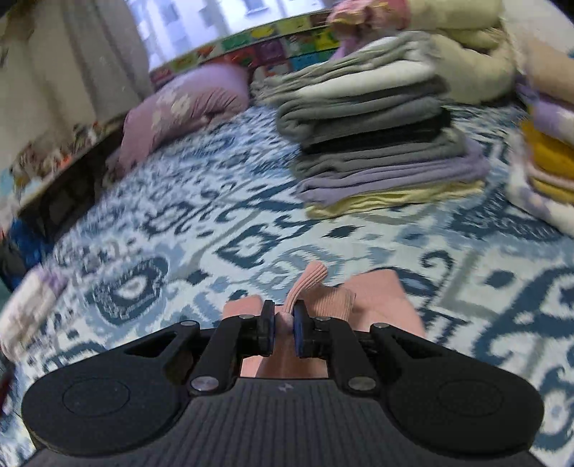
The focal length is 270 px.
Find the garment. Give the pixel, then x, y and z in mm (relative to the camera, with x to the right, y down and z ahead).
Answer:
(380,291), at (88, 44, 231)

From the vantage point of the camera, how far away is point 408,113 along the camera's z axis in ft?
0.915

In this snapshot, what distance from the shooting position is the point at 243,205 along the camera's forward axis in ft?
1.483

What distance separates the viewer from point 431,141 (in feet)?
0.976

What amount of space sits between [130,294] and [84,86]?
1.831 meters

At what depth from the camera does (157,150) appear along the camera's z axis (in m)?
1.082

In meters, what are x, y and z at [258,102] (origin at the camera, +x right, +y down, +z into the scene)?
(-0.121, -0.668, 1.147)

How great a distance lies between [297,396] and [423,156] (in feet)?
1.113

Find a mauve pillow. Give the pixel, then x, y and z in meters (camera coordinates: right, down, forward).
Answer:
(187, 104), at (-0.410, -0.583, 0.969)

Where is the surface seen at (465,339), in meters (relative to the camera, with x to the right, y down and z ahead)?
(0.162, 0.086, 0.188)

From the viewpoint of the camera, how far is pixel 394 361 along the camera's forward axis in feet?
0.215

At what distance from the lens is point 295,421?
1.80 inches

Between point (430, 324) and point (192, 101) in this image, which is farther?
point (192, 101)

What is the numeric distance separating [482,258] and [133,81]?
1.892 m

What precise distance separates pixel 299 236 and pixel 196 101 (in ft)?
3.064

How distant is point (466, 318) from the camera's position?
0.202 meters

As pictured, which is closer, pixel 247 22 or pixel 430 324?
pixel 430 324

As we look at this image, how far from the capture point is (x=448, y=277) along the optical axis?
0.792 ft

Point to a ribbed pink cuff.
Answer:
(309, 284)

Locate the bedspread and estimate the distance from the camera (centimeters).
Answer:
(179, 223), 48.6 centimeters

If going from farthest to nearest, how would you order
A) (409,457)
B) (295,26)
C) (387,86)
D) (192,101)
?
(295,26) > (192,101) > (387,86) > (409,457)
